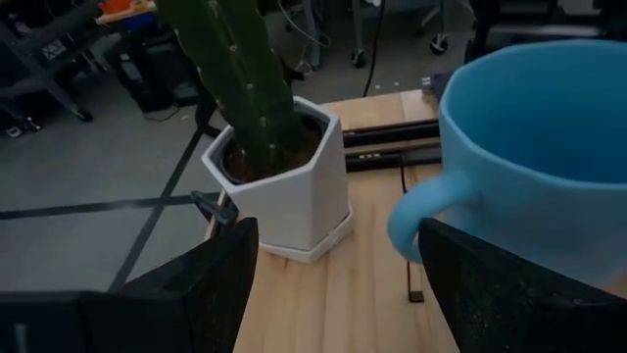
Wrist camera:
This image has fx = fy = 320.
Question: Which way should the end effector shift to line up with the blue mug at pixel <527, 190>, left or right?
Answer: Right

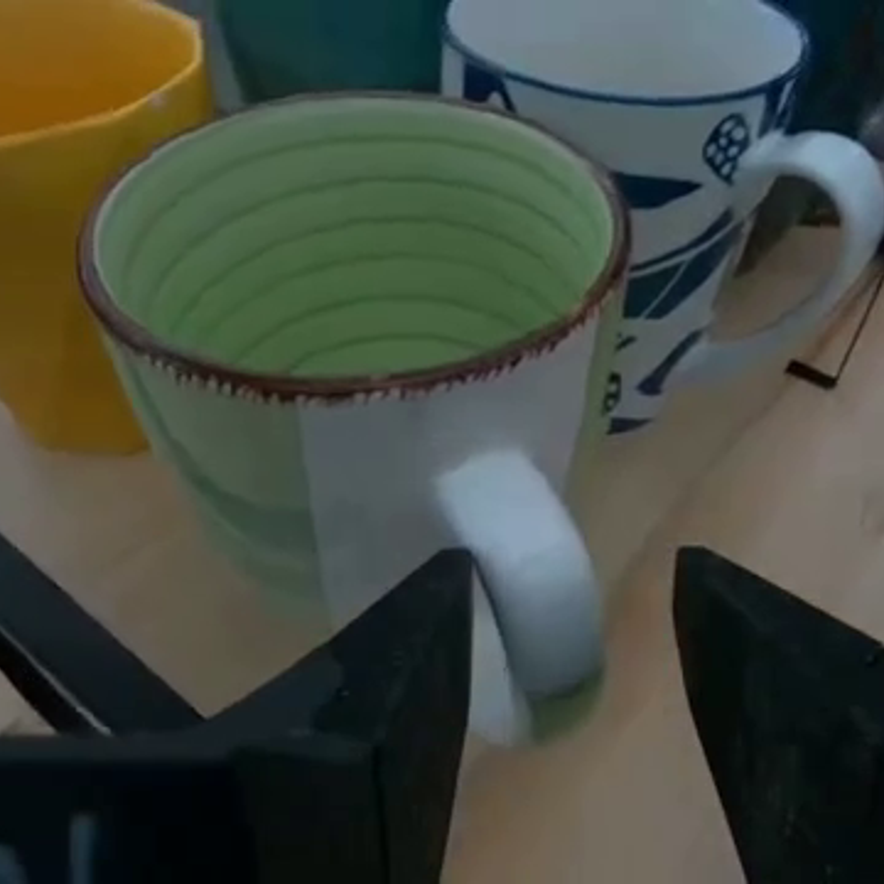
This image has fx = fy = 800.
Question: Which way should the end effector shift to line up with the blue-and-white mug at pixel <678, 99>, left or right?
Answer: Right

